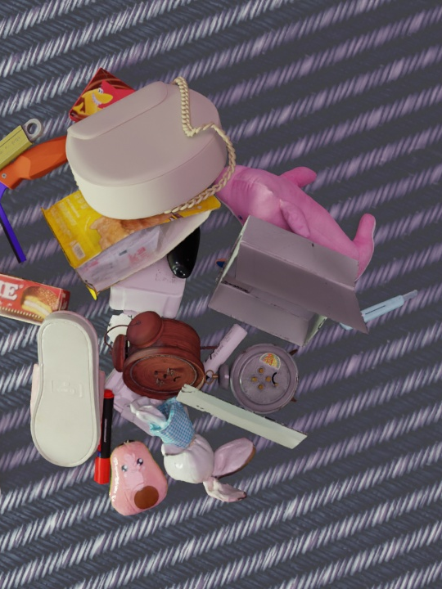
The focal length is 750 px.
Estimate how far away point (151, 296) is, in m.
1.068
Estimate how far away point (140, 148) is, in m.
0.979
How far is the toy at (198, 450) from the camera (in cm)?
109.5
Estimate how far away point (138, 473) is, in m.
1.099
